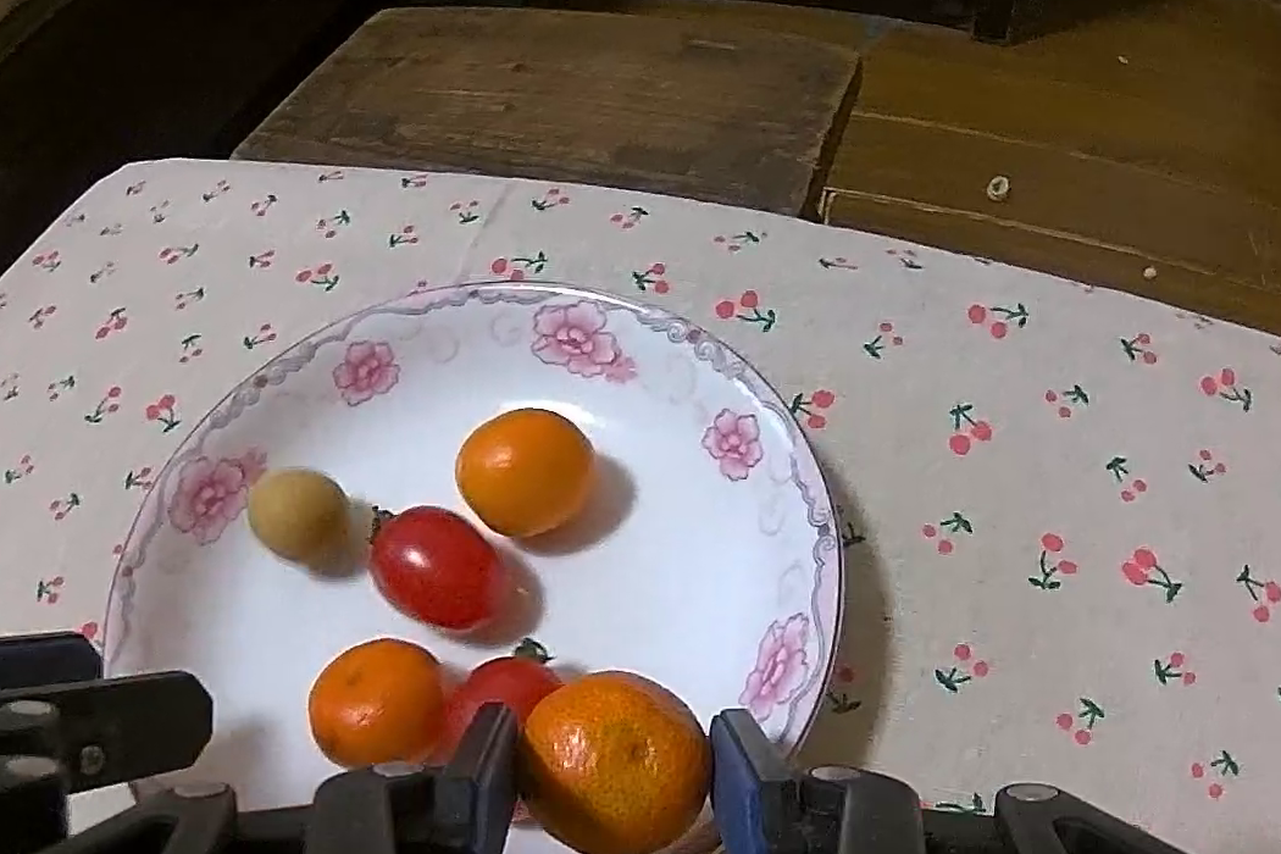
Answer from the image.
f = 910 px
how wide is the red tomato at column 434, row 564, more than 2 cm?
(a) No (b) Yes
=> (b) Yes
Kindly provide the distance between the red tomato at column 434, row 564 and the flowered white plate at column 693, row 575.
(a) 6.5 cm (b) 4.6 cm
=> (a) 6.5 cm
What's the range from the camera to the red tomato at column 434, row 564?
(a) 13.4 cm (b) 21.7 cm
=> (b) 21.7 cm
